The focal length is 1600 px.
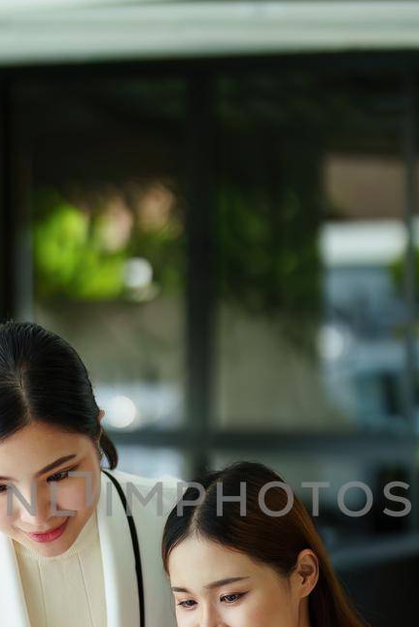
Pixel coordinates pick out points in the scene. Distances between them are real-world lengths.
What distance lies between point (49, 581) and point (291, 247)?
463cm

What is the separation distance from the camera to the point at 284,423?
6.83 m

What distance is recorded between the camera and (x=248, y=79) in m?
6.77

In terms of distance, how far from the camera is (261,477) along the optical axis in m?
2.19

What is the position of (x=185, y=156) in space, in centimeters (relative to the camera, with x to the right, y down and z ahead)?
(-10, -66, 689)

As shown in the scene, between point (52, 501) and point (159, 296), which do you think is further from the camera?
point (159, 296)

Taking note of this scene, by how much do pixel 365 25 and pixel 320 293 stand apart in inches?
47.8

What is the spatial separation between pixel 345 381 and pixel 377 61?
1.32 meters

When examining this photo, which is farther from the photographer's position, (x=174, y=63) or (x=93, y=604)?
(x=174, y=63)

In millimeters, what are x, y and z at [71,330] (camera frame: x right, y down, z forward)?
(-617, 77, 7153)

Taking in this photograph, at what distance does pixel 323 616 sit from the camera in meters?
2.17

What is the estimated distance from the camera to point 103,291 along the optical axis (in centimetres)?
710

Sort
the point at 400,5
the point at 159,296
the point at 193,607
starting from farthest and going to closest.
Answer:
1. the point at 159,296
2. the point at 400,5
3. the point at 193,607

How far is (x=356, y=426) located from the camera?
263 inches

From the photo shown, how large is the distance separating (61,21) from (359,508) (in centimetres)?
233

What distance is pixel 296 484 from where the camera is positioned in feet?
21.3

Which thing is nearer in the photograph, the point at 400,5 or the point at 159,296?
the point at 400,5

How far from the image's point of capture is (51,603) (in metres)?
2.36

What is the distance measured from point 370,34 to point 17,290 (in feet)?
6.19

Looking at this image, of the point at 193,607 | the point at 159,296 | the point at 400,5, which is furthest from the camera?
the point at 159,296

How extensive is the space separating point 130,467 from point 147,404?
11.7 inches

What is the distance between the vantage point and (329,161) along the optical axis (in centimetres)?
686

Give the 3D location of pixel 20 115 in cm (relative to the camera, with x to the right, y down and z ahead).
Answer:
(-82, -85, 703)
